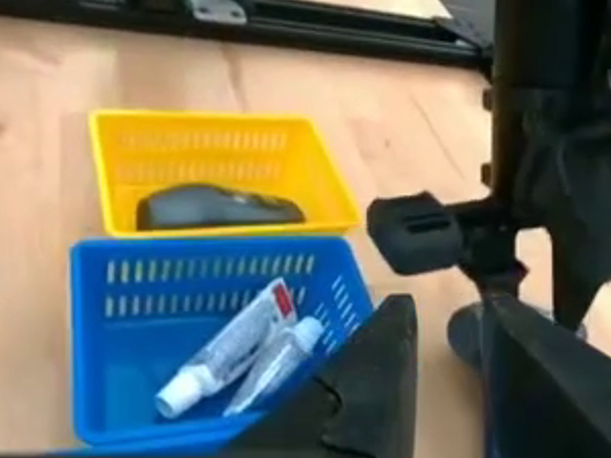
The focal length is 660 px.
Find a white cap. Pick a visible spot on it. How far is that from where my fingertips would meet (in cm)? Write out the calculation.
Where the fingertips would meet: at (445, 319), depth ≈ 10.9 cm
White cap: at (182, 393), depth ≈ 32.8 cm
Forward = object depth - fingertip depth = 32.8 - 10.9 = 21.9 cm
Right of the fingertips ≈ -11.0 cm
Down from the fingertips ≈ 7.5 cm
Straight-line distance = sqrt(forward^2 + right^2 + down^2) = sqrt(21.9^2 + (-11.0)^2 + 7.5^2) = 25.6 cm
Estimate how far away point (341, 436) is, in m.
0.060
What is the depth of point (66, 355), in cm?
34.8
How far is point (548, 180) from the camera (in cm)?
29.9
